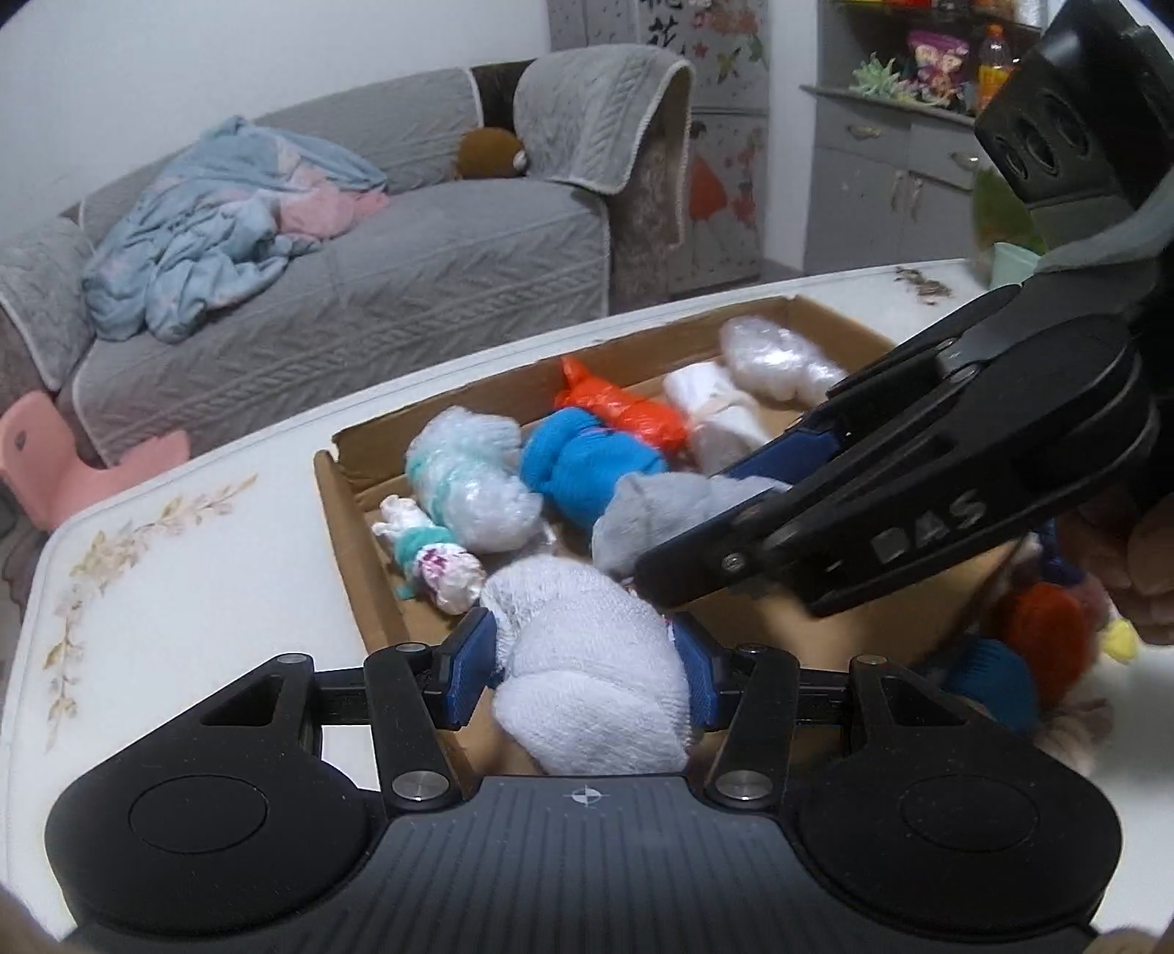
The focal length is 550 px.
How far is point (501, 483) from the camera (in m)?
0.235
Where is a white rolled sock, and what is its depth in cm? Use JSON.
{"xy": [591, 664], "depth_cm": 11.6}
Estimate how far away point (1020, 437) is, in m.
0.065
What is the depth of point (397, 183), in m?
1.236
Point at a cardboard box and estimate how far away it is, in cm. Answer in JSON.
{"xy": [344, 514], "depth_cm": 20.7}
